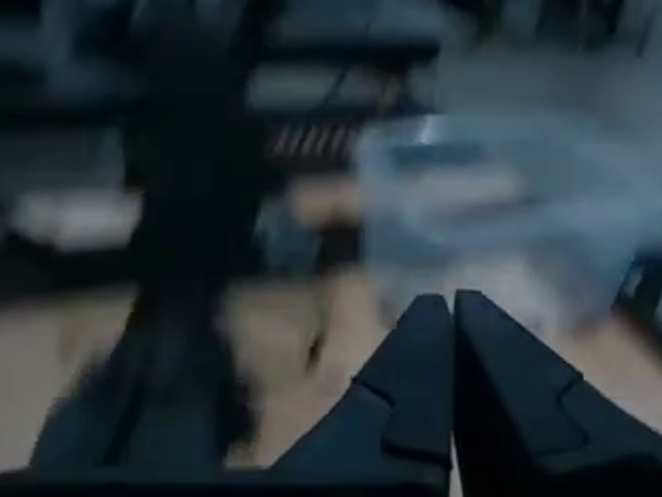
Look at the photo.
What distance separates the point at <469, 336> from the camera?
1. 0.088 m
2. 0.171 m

1. 0.088 m

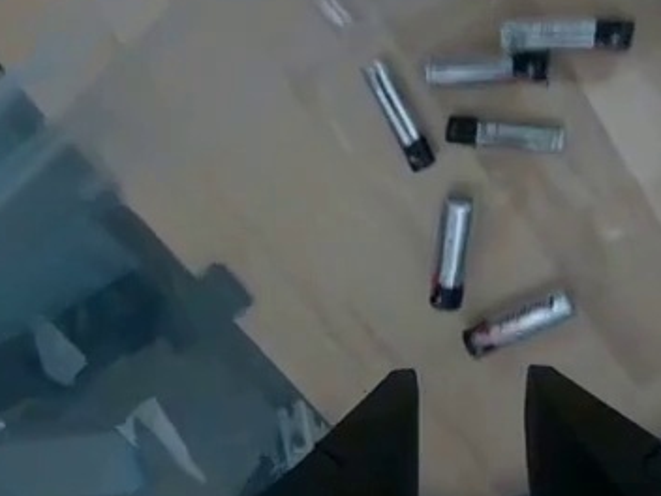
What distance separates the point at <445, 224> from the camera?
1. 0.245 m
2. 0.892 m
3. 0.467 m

1. 0.245 m

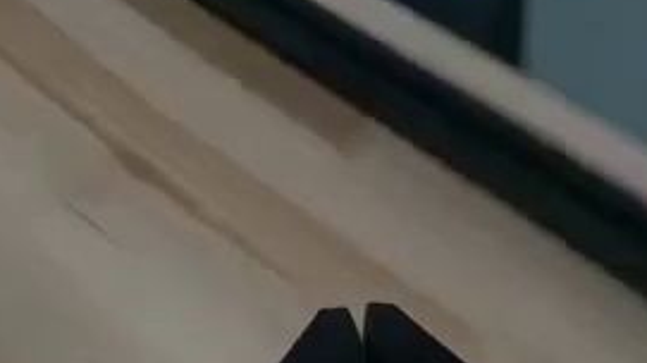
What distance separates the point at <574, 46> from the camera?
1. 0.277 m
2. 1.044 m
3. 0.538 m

1. 0.277 m

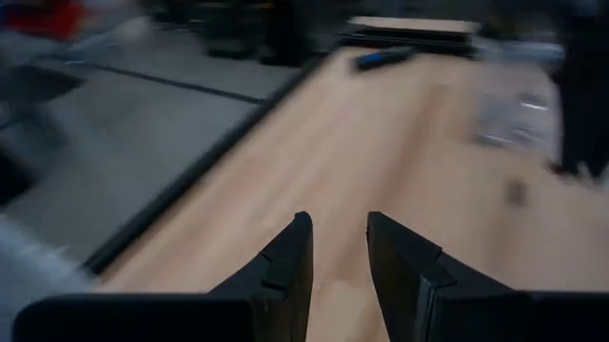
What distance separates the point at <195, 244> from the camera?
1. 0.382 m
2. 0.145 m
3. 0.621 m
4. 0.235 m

1. 0.382 m

